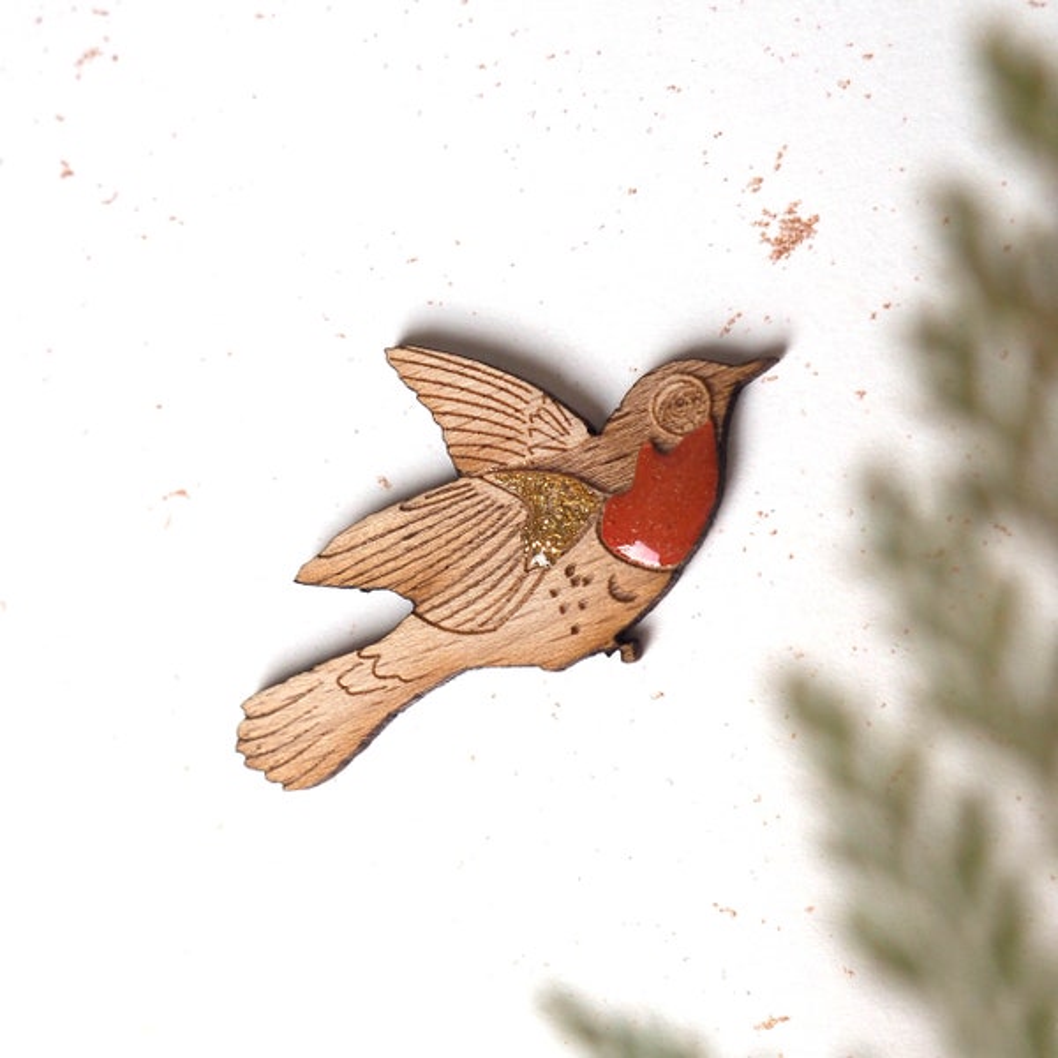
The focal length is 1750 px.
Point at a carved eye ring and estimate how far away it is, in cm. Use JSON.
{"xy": [681, 406], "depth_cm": 13.9}
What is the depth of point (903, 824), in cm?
14.3
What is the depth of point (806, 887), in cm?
14.6
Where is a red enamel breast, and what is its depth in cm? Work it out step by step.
Pixel: (665, 503)
Endpoints: (626, 559), (715, 431)
Size in pixels = √((715 − 626)² + (559 − 431)²) = 156 px
Actual size ≈ 1.2 cm
Depth = focal length × actual size ÷ size in pixels = 1750 × 1.2 ÷ 156 = 13.5 cm
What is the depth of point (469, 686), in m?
0.148
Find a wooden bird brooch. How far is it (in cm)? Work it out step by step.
Pixel: (508, 549)
Endpoints: (244, 755), (767, 358)
Size in pixels = √((767 − 244)² + (755 − 358)²) = 657 px
Actual size ≈ 5.3 cm
Depth = focal length × actual size ÷ size in pixels = 1750 × 5.3 ÷ 657 = 14.1 cm
